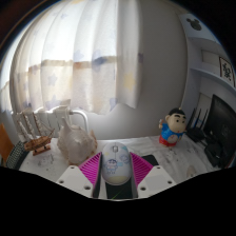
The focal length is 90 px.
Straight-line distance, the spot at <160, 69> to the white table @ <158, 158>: 59.5 centimetres.
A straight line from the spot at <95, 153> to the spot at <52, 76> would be 54.4 centimetres long.
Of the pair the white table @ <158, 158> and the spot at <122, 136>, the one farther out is the spot at <122, 136>.
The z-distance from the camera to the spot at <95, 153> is 41.0 centimetres.
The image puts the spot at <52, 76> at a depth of 43.5 centimetres.
